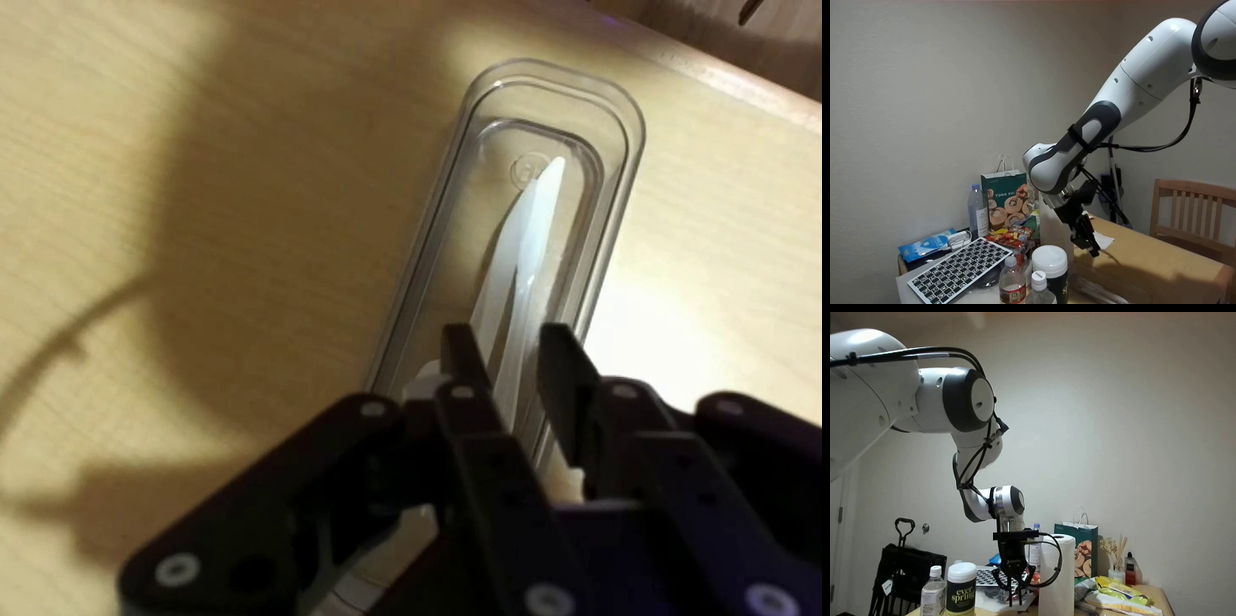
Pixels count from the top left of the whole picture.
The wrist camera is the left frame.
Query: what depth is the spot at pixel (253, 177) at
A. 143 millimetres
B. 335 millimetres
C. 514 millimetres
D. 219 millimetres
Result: B
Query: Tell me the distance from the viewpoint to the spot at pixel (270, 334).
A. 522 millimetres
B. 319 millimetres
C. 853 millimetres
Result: B
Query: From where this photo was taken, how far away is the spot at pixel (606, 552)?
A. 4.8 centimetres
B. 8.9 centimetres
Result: B
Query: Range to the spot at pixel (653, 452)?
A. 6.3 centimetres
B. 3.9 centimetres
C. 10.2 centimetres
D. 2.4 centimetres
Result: C
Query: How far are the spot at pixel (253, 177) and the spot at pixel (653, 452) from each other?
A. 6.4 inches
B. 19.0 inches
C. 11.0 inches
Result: C
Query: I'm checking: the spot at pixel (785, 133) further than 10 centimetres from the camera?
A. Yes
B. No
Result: A
